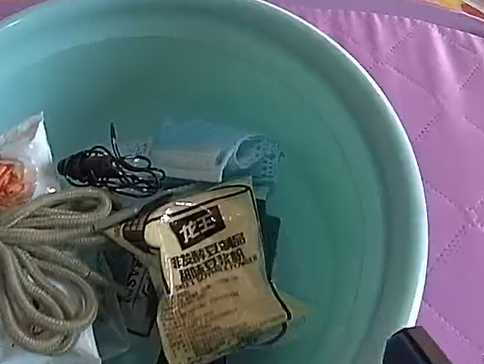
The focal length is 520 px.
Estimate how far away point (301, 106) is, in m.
0.246
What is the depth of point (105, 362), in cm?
25.8
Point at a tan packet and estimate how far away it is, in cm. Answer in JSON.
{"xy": [219, 303], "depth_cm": 21.6}
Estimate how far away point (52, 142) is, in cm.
30.9
